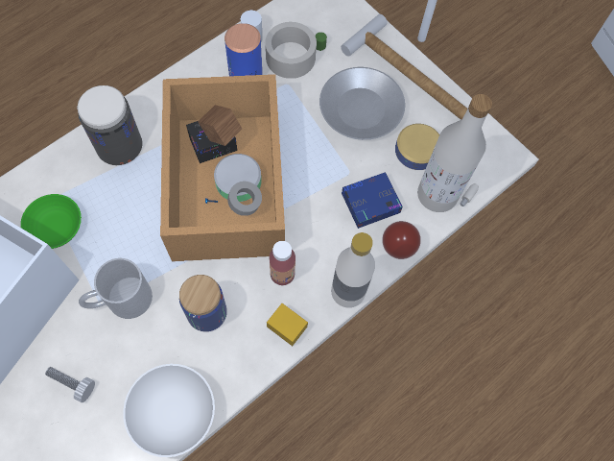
I'm wondering how far the plate at x=362, y=103 is from the bowl at x=52, y=219.
Options: 62 centimeters | 135 centimeters | 198 centimeters | 91 centimeters
Answer: 62 centimeters
Find the distance between the bowl at x=52, y=219 and the camera.
Options: 76 centimeters | 121 centimeters | 192 centimeters
Answer: 121 centimeters
How far from the camera would you say the ball at x=401, y=240 is?
Options: 189 centimeters | 42 centimeters | 115 centimeters | 70 centimeters
Answer: 115 centimeters
distance camera the can at x=244, y=50
Options: 122 centimeters | 56 centimeters
Answer: 122 centimeters
is the spot at x=535, y=90 behind the plate at x=362, y=103 depth-wise
Options: Yes | No
Answer: Yes
Judging from the image, how far is the can at x=244, y=50 from the ball at x=401, y=240?
Options: 455 centimeters | 210 centimeters | 44 centimeters | 97 centimeters
Answer: 44 centimeters
Which one is closer up, the spot at x=446, y=447 or the spot at x=266, y=168?
Options: the spot at x=266, y=168 | the spot at x=446, y=447
Answer: the spot at x=266, y=168
Judging from the image, how far is the spot at x=99, y=148 from the spot at x=535, y=90?
Options: 109 centimeters | 249 centimeters | 165 centimeters | 377 centimeters
Answer: 165 centimeters
